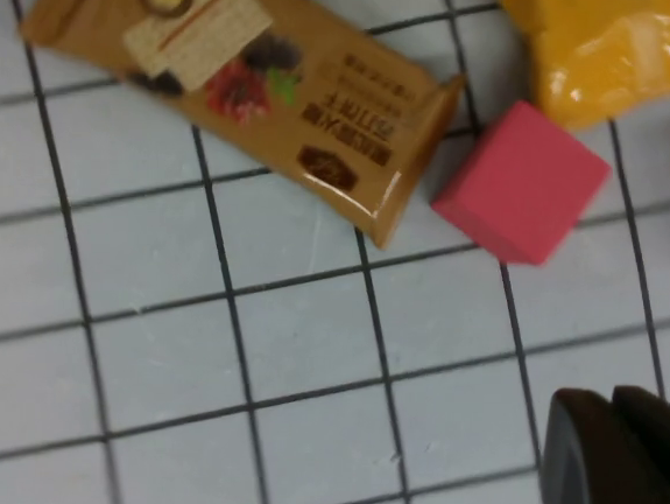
the spot at (604, 237) depth estimate = 26.0 centimetres
the spot at (189, 391) camera depth = 24.7 centimetres
the spot at (487, 461) z distance from camera = 25.2 centimetres
the spot at (189, 391) distance from the spot at (134, 447) = 2.7 centimetres
depth to the spot at (375, 177) = 23.9 centimetres
the spot at (630, 274) camera distance = 26.0 centimetres
the spot at (420, 378) observed depth = 25.3 centimetres
